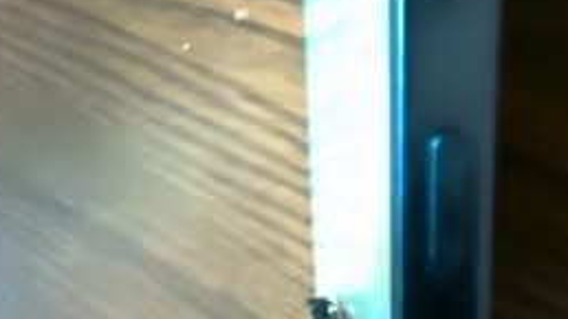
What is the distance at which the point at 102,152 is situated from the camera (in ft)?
0.64

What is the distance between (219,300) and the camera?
176 mm

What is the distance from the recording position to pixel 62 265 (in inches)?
9.04

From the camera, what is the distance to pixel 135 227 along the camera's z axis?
19.3 cm

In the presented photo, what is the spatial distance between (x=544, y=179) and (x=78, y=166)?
138 millimetres

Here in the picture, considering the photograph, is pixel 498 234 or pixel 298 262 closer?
pixel 498 234

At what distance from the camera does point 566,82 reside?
9.5 cm

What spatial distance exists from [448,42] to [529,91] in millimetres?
50

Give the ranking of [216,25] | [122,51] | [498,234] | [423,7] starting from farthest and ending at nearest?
[122,51]
[216,25]
[498,234]
[423,7]

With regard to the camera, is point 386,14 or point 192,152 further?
point 192,152

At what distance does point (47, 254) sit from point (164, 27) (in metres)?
0.10

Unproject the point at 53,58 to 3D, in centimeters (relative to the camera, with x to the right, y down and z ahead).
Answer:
(-5.8, -2.7, 19.7)

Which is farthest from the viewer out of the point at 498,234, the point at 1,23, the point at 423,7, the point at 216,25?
the point at 1,23

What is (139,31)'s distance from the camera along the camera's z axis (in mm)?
166

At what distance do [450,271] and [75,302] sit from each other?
7.45 inches

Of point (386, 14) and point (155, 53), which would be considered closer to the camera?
point (386, 14)

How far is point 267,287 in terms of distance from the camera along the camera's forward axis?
0.527 ft

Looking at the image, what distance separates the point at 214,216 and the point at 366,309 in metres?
0.10

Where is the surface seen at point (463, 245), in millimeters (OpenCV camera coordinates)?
(15, 7, 59)

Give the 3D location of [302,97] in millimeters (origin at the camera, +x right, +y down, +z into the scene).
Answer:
(4, -12, 135)

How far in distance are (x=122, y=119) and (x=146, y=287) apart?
4.5cm

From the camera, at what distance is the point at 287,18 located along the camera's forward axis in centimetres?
13.1

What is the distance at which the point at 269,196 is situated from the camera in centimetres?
15.1
